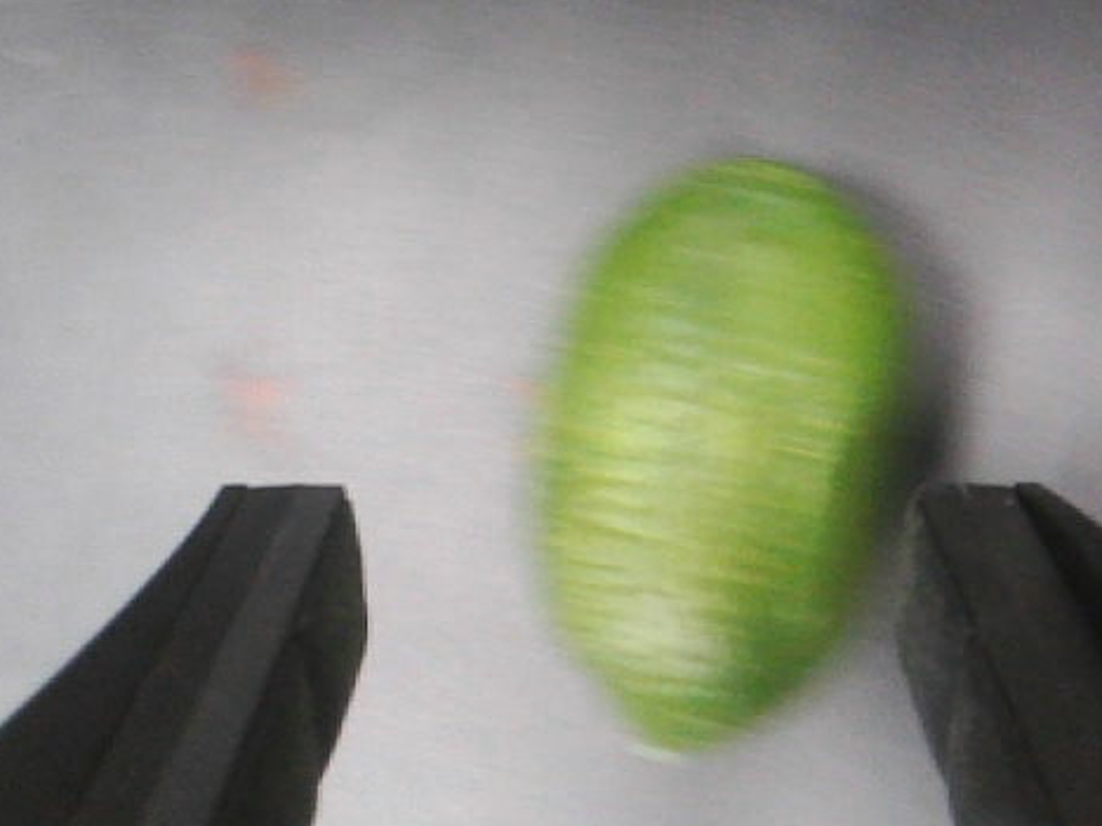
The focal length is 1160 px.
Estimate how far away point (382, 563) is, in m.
0.20
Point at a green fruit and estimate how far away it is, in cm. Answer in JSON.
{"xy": [726, 394], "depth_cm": 14.5}
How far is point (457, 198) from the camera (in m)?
0.20
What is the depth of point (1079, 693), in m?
0.09
